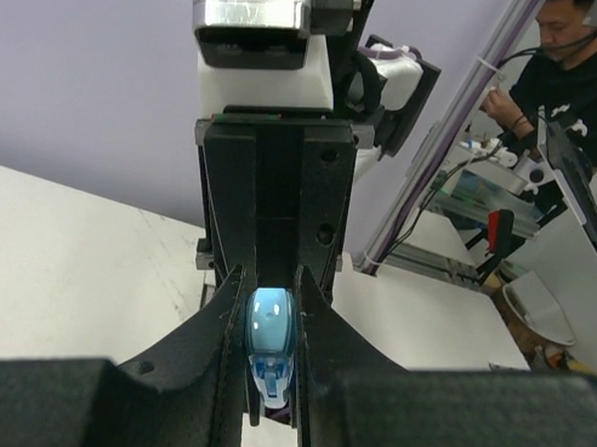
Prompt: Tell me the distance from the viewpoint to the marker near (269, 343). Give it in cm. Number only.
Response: 12.3

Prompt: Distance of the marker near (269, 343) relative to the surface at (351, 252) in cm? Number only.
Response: 80.5

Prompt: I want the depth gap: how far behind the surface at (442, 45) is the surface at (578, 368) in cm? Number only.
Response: 168.8

